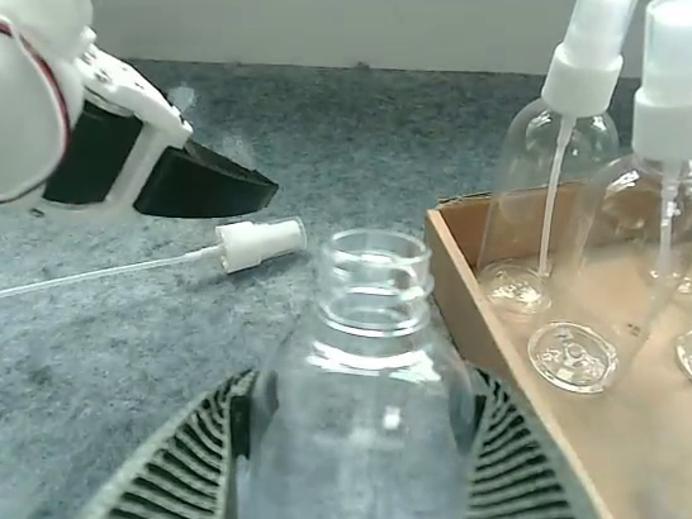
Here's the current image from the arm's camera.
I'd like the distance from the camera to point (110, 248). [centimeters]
Somewhere near 29.6 centimeters.

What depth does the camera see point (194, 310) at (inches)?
I'd say 10.5 inches.

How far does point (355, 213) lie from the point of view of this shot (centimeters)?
Around 31.5 centimeters.

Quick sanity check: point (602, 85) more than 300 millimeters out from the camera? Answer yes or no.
no

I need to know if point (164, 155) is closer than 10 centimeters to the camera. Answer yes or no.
no

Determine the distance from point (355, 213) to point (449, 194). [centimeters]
Close to 5.7 centimeters.

